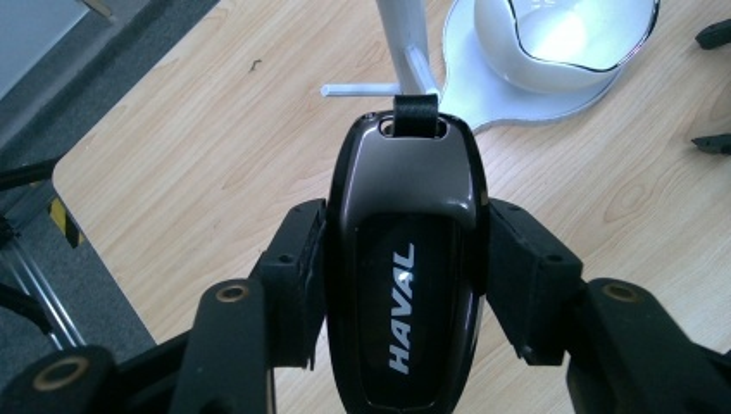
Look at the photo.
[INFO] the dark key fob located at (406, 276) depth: 9.4 centimeters
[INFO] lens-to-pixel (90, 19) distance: 125.7 centimeters
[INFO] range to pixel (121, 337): 111.2 centimeters
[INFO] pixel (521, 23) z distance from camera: 35.2 centimeters
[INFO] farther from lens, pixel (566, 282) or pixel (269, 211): pixel (269, 211)
